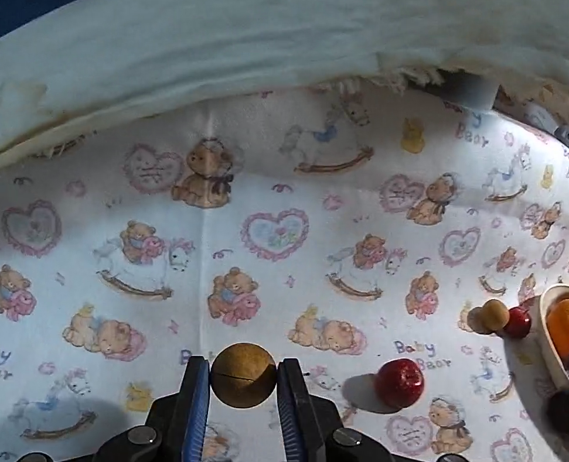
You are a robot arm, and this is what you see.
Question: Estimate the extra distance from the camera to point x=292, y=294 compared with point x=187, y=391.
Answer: About 11.9 cm

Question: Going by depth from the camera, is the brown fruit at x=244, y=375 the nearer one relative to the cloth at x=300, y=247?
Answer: Yes

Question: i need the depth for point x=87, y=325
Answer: About 17.5 cm

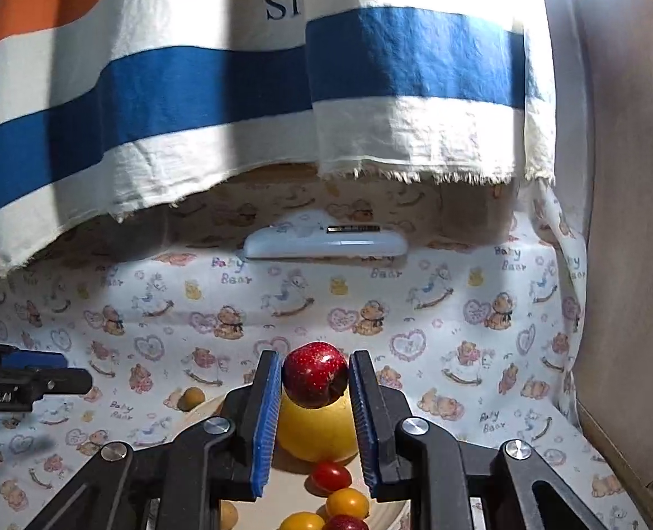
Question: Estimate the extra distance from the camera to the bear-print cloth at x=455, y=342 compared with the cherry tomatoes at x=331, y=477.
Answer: About 10.4 cm

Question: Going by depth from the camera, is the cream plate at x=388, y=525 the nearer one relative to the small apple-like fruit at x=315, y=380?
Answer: No

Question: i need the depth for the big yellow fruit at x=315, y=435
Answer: About 21.6 cm

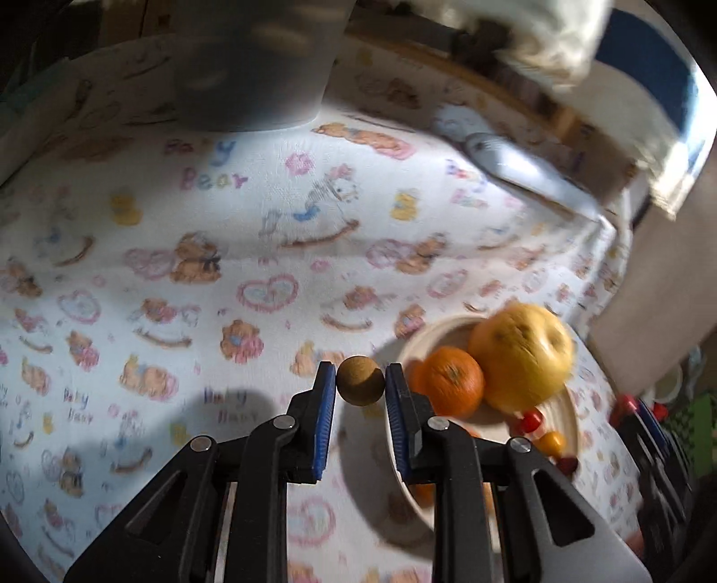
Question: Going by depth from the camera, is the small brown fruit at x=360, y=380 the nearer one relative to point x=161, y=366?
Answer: Yes

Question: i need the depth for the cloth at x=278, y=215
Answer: About 11.4 cm

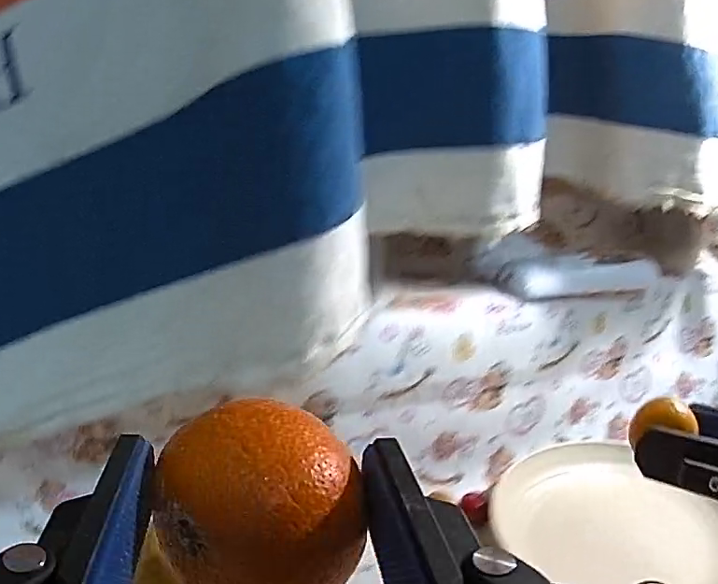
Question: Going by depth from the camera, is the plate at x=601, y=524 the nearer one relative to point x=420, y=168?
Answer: No

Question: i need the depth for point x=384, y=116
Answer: About 28.8 cm

